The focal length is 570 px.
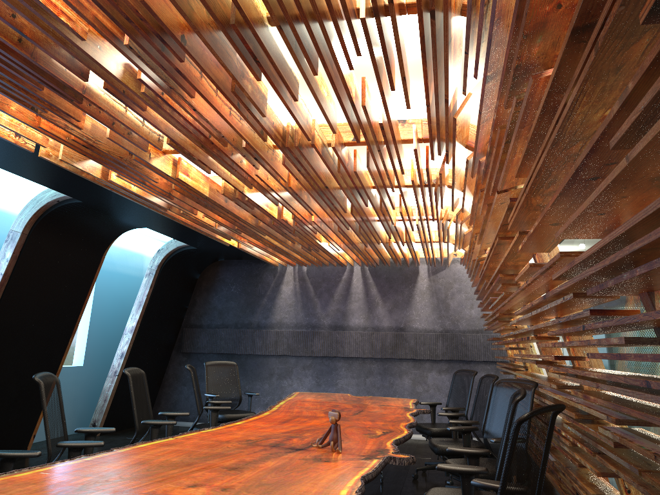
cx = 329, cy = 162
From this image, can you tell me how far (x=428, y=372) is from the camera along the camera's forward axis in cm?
992

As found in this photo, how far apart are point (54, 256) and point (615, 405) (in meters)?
6.76

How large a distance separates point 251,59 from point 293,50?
315 millimetres

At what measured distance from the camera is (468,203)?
574cm

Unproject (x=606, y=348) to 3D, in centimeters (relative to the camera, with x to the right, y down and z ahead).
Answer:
(301, 202, 615)

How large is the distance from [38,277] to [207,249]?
319cm

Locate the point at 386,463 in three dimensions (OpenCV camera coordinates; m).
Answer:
(0.34, 1.80, 3.38)

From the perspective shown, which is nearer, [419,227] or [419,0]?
[419,0]

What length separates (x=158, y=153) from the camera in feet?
16.4

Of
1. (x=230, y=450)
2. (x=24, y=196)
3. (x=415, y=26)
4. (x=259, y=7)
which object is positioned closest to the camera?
(x=259, y=7)

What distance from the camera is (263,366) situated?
10512 mm

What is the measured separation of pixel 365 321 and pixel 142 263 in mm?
4708

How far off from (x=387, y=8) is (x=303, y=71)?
596mm

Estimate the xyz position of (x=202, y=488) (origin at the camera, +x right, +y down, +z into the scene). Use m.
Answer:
(-0.59, 1.50, 2.60)

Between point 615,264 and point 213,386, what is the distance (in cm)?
709

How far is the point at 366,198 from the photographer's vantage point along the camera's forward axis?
6.01 meters

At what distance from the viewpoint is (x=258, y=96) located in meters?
3.66

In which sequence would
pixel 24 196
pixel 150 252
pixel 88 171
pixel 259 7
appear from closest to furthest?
pixel 259 7
pixel 88 171
pixel 24 196
pixel 150 252

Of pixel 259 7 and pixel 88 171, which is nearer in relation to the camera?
pixel 259 7

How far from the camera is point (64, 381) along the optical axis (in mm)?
9092

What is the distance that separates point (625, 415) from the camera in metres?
2.67

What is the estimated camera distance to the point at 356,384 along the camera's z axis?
397 inches

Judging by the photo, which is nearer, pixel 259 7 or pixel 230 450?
pixel 259 7
